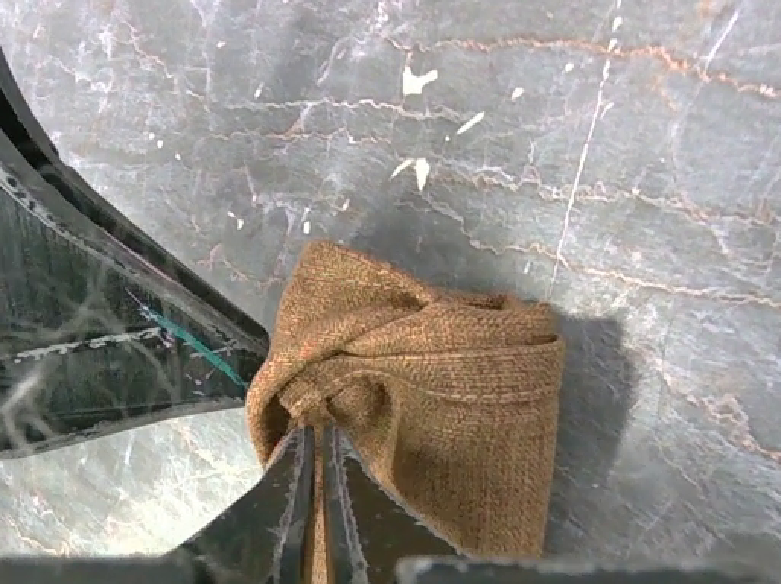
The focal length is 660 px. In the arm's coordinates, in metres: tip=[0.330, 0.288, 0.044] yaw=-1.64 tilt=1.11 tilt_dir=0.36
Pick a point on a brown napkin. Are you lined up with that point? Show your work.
Brown napkin: at (416, 364)
Where the gripper would land if it went straight down: (405, 436)
Offset right in the image ≈ 0.025 m
Offset up in the image ≈ 0.016 m
Image right, in the arm's axes = (cos(yaw), sin(yaw)) = (cos(-1.64), sin(-1.64)) = (-0.069, -0.998)
Image up, in the arm's axes = (-sin(yaw), cos(yaw)) = (0.998, -0.069)
Move = offset right × image right + offset up × image up = 0.025 × (-0.069, -0.998) + 0.016 × (0.998, -0.069) = (0.014, -0.026) m
Target = tip + move = (0.330, 0.288) + (0.014, -0.026) = (0.344, 0.262) m
Distance to move = √(0.014² + (-0.026)²) = 0.030 m
Lined up (within 0.02 m)? 0.030 ≥ 0.02, so no
